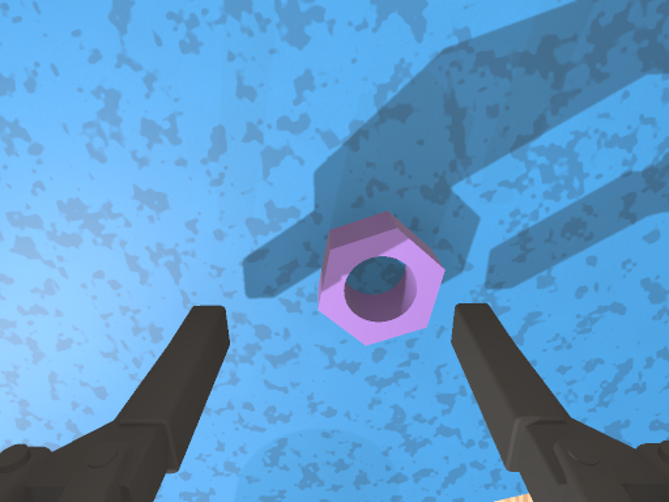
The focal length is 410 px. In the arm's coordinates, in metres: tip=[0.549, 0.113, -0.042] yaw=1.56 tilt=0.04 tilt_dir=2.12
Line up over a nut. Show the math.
Nut: pixel (386, 306)
Spot straight below the gripper: (338, 298)
Error right in the picture ≈ 0.014 m
Error up in the picture ≈ 0.002 m
Picture right, in the arm's axes = (cos(yaw), sin(yaw)) = (cos(1.56), sin(1.56)) = (0.011, 1.000)
Picture up, in the arm's axes = (-sin(yaw), cos(yaw)) = (-1.000, 0.011)
Move = error right × picture right + error up × picture up = 0.014 × (0.011, 1.000) + 0.002 × (-1.000, 0.011) = (-0.002, 0.014) m
New position = tip + move = (0.549, 0.113) + (-0.002, 0.014) = (0.547, 0.127) m
Length of the move = √((-0.002)² + 0.014²) = 0.014 m
Lined up to begin with (within 0.02 m)? 0.014 < 0.02, so yes
